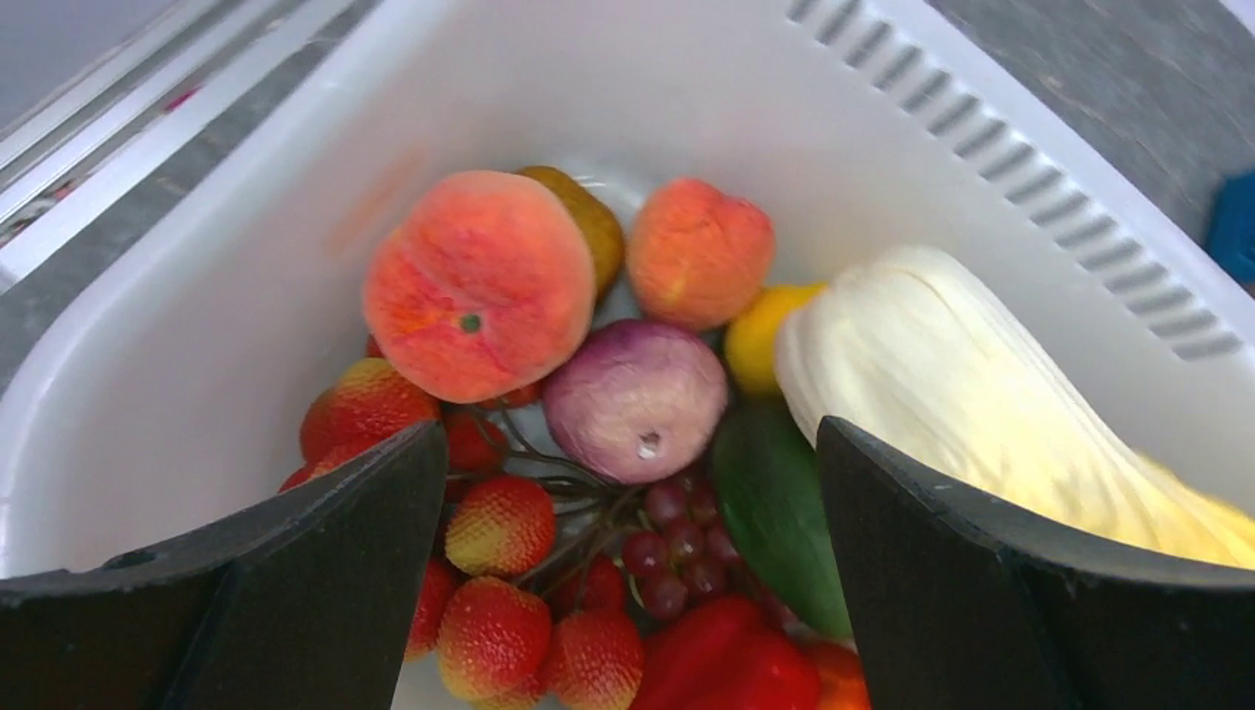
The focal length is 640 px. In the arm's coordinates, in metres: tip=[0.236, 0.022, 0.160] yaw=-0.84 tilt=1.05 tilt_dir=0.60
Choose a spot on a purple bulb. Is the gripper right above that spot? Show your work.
Purple bulb: at (635, 400)
Going straight down, the gripper lands at: (572, 444)
Offset right in the image ≈ 0.022 m
Offset up in the image ≈ 0.017 m
Image right, in the arm's axes = (cos(yaw), sin(yaw)) = (cos(-0.84), sin(-0.84)) = (0.667, -0.745)
Image up, in the arm's axes = (-sin(yaw), cos(yaw)) = (0.745, 0.667)
Move = offset right × image right + offset up × image up = 0.022 × (0.667, -0.745) + 0.017 × (0.745, 0.667) = (0.027, -0.005) m
Target = tip + move = (0.236, 0.022) + (0.027, -0.005) = (0.263, 0.017) m
Distance to move = √(0.027² + (-0.005)²) = 0.027 m
Lined up (within 0.02 m)? 0.027 ≥ 0.02, so no
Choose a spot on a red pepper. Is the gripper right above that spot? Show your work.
Red pepper: at (725, 666)
Going straight down, the gripper lands at: (572, 444)
Offset right in the image ≈ 0.053 m
Offset up in the image ≈ -0.080 m
Image right, in the arm's axes = (cos(yaw), sin(yaw)) = (cos(-0.84), sin(-0.84)) = (0.667, -0.745)
Image up, in the arm's axes = (-sin(yaw), cos(yaw)) = (0.745, 0.667)
Move = offset right × image right + offset up × image up = 0.053 × (0.667, -0.745) + (-0.080) × (0.745, 0.667) = (-0.024, -0.093) m
Target = tip + move = (0.236, 0.022) + (-0.024, -0.093) = (0.212, -0.071) m
Distance to move = √((-0.024)² + (-0.093)²) = 0.096 m
Lined up (within 0.02 m)? 0.096 ≥ 0.02, so no
